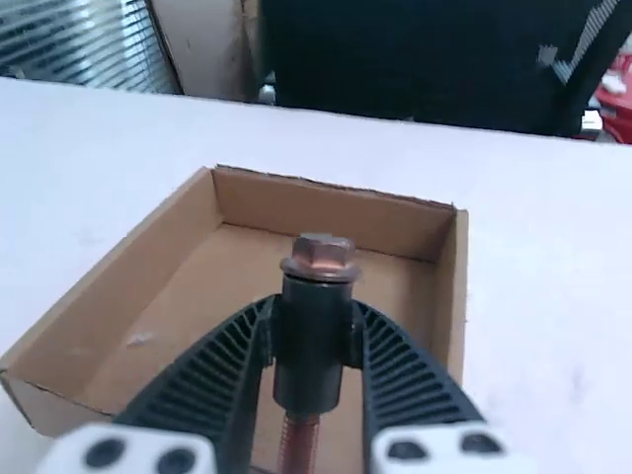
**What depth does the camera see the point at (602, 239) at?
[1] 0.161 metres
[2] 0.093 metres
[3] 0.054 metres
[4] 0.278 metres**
4

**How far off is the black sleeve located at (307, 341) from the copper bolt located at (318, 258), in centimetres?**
2.2 centimetres

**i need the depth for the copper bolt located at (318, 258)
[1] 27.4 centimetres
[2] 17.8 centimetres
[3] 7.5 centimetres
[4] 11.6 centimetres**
4

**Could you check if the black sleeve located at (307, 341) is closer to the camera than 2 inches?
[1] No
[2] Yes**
1

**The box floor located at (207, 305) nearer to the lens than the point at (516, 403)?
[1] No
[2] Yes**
1

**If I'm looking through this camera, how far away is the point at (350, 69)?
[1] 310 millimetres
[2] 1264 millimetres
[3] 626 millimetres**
3

